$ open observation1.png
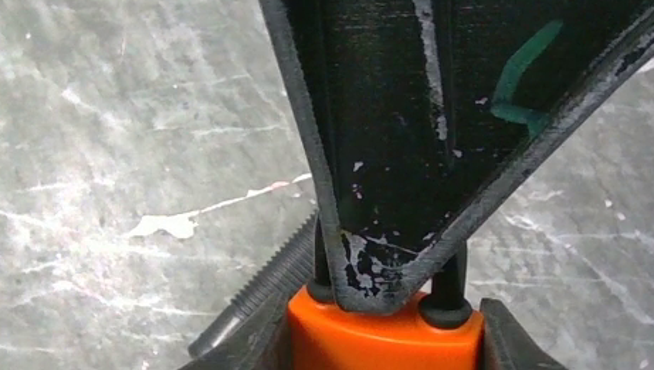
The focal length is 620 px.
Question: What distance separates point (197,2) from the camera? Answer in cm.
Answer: 37.3 cm

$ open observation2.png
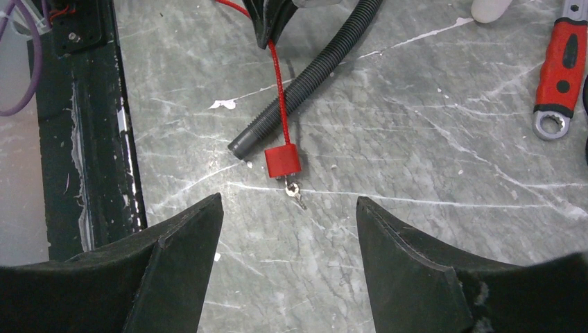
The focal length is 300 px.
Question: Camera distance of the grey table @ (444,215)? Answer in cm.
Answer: 30.5 cm

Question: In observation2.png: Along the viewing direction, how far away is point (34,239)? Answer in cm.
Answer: 35.7 cm

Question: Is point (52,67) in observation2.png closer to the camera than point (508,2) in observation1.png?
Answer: no

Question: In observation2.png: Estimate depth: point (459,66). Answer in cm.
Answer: 33.6 cm

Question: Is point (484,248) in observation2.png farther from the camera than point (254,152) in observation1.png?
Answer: no

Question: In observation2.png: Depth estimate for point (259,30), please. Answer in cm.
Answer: 33.0 cm

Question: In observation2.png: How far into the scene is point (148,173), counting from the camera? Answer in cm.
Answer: 35.9 cm

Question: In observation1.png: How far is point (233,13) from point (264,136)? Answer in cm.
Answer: 7.5 cm

